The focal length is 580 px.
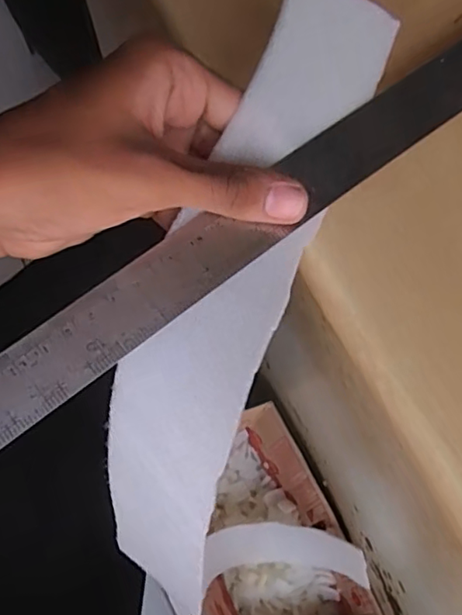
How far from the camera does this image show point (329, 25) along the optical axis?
0.237 metres

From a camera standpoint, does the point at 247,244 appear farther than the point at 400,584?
No

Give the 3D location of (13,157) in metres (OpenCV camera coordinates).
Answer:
(-0.071, -0.049, 0.192)

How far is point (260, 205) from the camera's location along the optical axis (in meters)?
0.216

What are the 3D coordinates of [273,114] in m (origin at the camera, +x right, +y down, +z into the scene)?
(0.017, -0.076, 0.231)

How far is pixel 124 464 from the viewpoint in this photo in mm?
243

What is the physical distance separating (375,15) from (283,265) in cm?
11.7

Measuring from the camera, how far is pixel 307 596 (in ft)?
2.257

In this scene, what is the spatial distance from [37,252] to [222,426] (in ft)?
0.322

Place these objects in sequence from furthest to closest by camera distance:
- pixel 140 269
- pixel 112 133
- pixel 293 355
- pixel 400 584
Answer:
pixel 293 355
pixel 400 584
pixel 140 269
pixel 112 133

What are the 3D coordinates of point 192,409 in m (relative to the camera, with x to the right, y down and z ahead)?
(-0.014, 0.039, 0.215)

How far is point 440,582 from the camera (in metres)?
0.464

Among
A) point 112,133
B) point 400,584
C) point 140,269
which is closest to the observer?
point 112,133

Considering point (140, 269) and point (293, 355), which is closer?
point (140, 269)

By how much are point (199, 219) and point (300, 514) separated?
1.833 feet

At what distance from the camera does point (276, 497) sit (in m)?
0.711

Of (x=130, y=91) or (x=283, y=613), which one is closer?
(x=130, y=91)

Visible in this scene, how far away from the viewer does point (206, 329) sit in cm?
21.4

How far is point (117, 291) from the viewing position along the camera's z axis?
0.215 metres

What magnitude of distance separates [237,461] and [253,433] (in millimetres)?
42

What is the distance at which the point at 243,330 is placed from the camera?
0.212 m

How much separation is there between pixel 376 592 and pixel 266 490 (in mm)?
182
